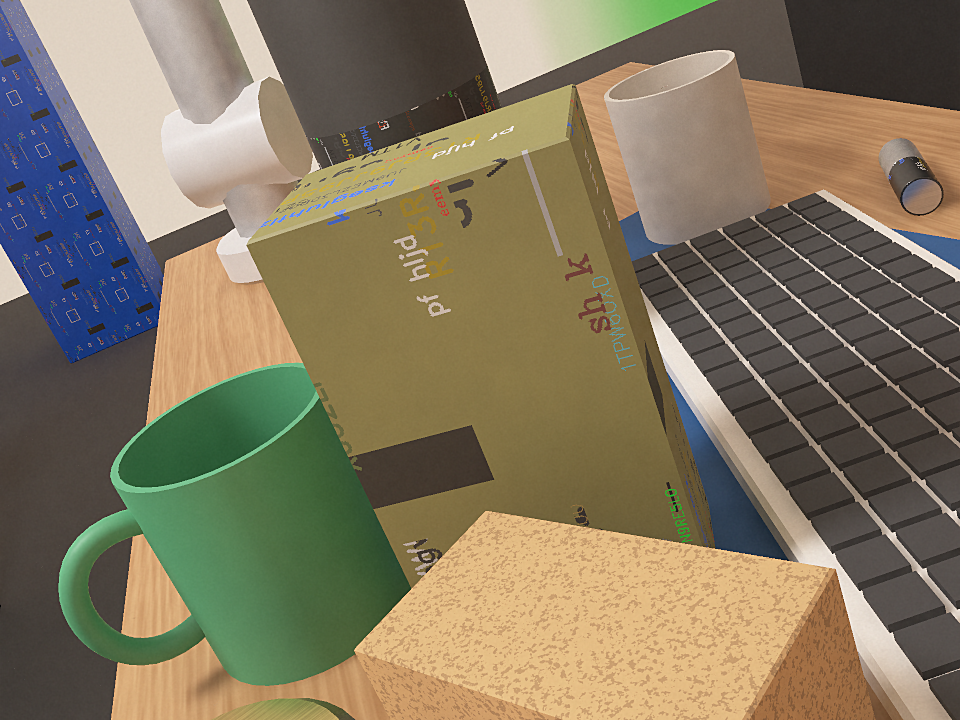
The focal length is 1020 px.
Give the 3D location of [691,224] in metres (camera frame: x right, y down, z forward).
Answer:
(0.124, -0.080, 0.601)

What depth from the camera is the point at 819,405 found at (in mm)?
379

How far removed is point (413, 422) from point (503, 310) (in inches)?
1.80

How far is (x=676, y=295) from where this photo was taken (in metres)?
0.508

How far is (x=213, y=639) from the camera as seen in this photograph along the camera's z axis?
0.377m

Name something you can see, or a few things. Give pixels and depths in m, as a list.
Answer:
- box (484, 334): 0.284 m

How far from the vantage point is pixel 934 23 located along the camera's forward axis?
0.943 m

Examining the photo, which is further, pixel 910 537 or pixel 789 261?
pixel 789 261

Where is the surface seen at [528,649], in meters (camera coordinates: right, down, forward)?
(0.011, 0.064, 0.225)

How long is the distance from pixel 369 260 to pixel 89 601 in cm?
17.7

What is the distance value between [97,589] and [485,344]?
6.073ft

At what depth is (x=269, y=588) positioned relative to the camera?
0.355 m

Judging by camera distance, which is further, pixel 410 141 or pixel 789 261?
pixel 789 261

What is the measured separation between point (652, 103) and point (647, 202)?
2.51 inches

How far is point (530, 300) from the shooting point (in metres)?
0.278

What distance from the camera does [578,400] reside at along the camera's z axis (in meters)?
0.291

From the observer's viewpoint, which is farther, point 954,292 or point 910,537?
point 954,292

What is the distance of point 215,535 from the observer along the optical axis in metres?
0.345
